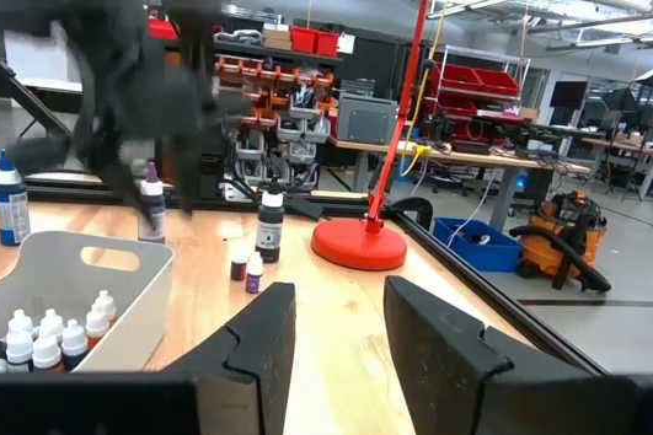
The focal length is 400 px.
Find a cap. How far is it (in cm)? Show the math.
Location: (74, 337)
Edge pixels: (74, 320), (74, 355)
Size in pixels = 355 - 320 = 35 px
Actual size: about 2.6 cm
Depth = focal length * actual size / size in pixels = 400 * 2.6 / 35 = 29.7 cm
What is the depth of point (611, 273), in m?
3.013
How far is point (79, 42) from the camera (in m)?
0.256
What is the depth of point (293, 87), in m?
2.250
